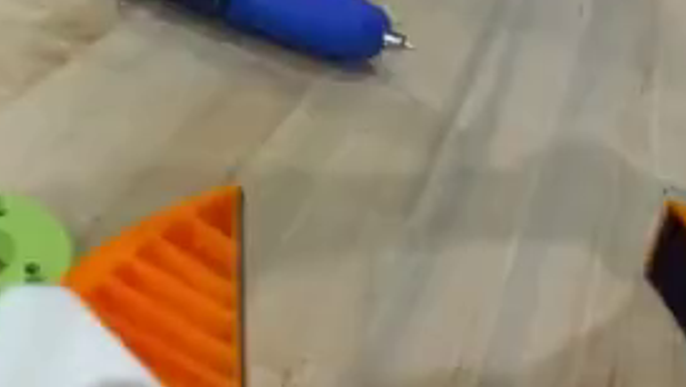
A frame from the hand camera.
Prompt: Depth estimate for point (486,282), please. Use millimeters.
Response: 452 mm.

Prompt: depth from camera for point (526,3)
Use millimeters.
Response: 739 mm.

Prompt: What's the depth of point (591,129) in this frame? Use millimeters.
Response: 595 mm.

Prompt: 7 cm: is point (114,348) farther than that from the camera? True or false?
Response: True.

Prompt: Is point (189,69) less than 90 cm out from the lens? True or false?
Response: True.

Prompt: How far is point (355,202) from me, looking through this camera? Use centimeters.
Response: 48.4 cm.

